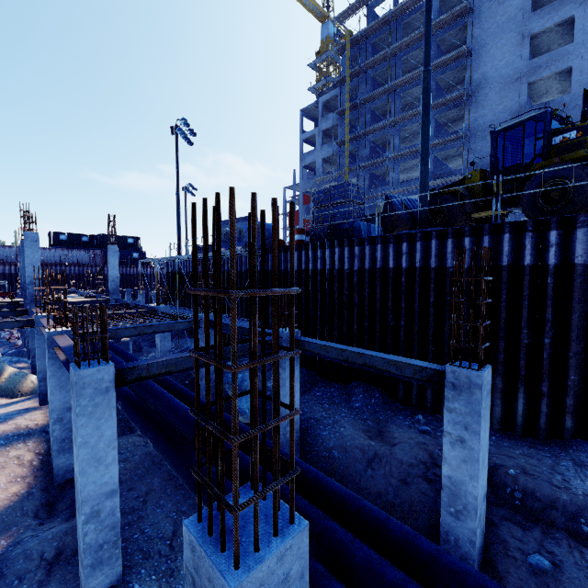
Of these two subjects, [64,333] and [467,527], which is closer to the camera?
[467,527]

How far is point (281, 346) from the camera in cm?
201

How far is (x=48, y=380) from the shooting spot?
29.4 ft

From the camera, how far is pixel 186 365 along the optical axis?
22.5ft

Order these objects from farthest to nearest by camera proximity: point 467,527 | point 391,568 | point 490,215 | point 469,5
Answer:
point 469,5, point 490,215, point 467,527, point 391,568

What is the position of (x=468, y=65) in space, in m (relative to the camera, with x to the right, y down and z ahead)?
(17.48, -22.92, 29.52)

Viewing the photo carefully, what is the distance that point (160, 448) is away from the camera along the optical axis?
8.02m

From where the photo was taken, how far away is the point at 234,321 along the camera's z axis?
1.58 metres

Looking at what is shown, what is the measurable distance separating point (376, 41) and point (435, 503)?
4864 centimetres

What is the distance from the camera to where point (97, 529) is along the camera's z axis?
18.0 ft

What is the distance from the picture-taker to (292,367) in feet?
6.24

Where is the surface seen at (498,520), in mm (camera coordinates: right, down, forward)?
(4294, 4757, 6176)

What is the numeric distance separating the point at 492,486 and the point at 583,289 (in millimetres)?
5300

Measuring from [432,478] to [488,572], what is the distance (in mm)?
2033

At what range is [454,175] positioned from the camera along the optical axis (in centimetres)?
3084

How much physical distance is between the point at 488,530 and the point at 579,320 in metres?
5.44

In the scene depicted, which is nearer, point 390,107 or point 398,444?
point 398,444

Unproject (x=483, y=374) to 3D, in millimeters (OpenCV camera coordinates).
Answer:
(3279, 1390, 5082)

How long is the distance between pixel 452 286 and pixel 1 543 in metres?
20.2

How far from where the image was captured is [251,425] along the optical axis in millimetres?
2254

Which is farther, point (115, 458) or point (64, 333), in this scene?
point (64, 333)

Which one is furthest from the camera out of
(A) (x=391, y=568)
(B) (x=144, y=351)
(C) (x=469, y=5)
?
(C) (x=469, y=5)

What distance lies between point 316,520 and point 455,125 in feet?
139
